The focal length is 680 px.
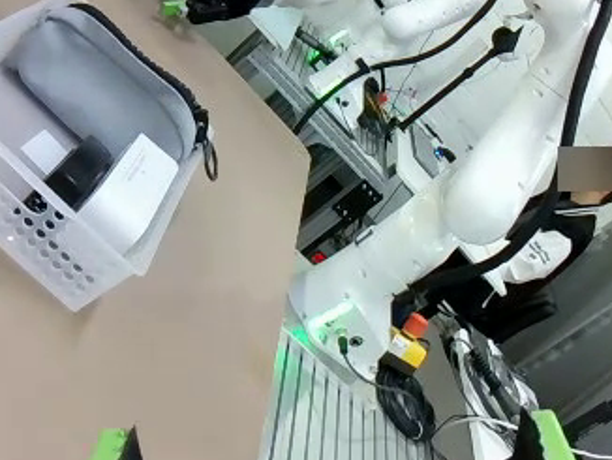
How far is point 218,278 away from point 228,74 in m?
0.502

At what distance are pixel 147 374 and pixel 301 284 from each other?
59.2 centimetres

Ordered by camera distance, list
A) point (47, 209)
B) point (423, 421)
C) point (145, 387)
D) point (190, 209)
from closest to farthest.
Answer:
point (47, 209)
point (145, 387)
point (190, 209)
point (423, 421)

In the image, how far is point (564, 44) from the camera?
0.856 meters

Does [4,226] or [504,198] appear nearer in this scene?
[4,226]

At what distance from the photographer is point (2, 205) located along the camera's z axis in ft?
1.445

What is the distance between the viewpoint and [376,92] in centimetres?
230.8

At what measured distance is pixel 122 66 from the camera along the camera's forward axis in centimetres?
60.6

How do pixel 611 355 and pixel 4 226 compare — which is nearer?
pixel 4 226

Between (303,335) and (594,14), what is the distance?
2.082 feet

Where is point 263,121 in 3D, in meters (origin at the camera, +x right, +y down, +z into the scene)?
(-0.068, -0.176, 1.089)

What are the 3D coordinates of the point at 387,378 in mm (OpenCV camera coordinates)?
(143, 258, 1164)

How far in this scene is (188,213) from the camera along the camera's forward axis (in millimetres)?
716

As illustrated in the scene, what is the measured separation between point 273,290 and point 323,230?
1.651 meters

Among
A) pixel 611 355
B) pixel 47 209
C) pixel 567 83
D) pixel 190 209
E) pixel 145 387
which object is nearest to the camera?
pixel 47 209

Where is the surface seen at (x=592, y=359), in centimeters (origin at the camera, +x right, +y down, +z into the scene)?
(150.5, 67.6, 332.2)

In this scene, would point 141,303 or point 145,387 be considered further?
point 141,303

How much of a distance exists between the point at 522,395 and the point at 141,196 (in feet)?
3.672

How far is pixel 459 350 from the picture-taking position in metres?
1.308

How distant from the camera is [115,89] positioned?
1.991 ft

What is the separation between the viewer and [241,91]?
1.083 m

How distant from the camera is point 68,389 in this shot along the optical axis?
440 millimetres

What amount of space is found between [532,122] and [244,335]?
515 millimetres
